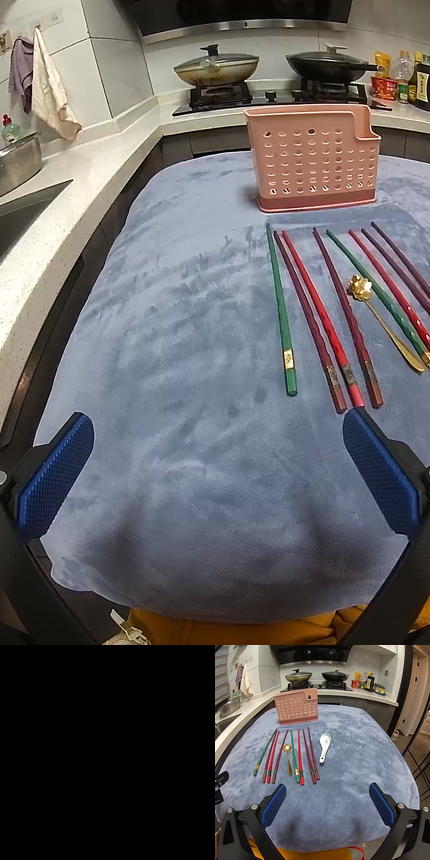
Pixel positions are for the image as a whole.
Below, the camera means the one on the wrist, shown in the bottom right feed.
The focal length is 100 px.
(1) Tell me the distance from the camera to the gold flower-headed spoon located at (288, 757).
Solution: ~29.0 centimetres
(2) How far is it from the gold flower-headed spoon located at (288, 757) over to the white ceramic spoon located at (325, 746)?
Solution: ~11.7 centimetres
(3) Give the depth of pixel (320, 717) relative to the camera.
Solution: ~47.6 centimetres
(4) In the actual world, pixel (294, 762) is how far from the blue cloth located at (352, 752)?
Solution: ~17.0 centimetres
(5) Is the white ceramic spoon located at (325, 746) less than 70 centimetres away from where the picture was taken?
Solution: yes
